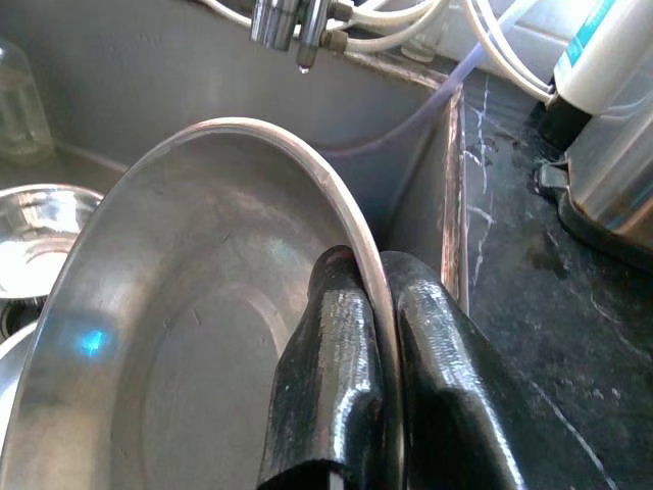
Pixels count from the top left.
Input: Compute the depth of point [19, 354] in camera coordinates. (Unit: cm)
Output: Approximately 29.5 centimetres.
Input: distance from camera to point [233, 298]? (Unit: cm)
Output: I'd say 15.6 centimetres.
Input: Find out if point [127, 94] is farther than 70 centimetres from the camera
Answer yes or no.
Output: No.
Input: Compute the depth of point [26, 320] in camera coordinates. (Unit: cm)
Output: Its depth is about 35.3 centimetres.
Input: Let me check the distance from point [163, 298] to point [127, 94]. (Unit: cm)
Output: 35.8 centimetres or so.
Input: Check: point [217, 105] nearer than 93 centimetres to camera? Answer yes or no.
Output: Yes.
